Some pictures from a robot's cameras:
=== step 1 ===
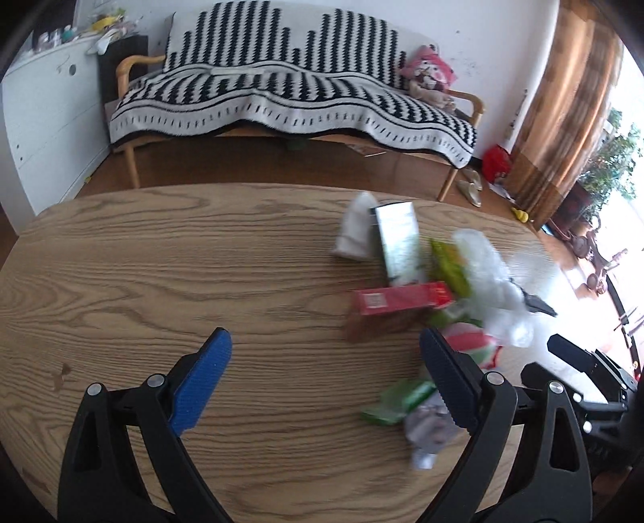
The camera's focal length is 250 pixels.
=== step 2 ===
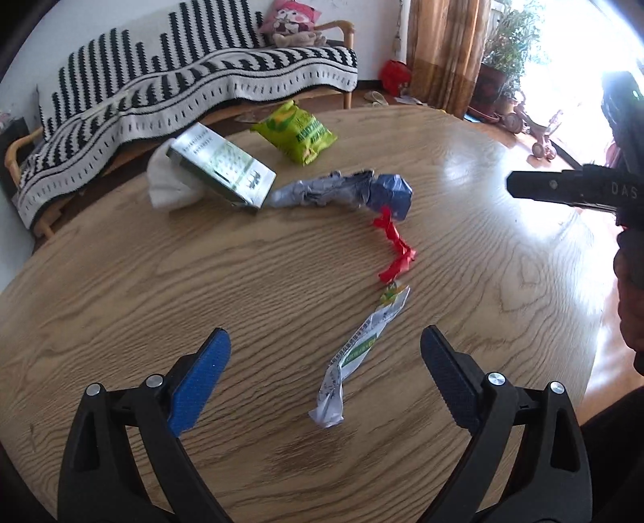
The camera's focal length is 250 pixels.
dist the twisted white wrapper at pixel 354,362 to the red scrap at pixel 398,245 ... 107 mm
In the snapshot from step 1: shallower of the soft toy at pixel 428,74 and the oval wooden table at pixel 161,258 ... The oval wooden table
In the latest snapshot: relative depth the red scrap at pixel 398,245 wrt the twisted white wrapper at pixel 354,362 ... 66 mm
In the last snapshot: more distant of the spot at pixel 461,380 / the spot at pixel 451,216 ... The spot at pixel 451,216
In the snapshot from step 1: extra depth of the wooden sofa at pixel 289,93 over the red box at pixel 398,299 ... 552 mm
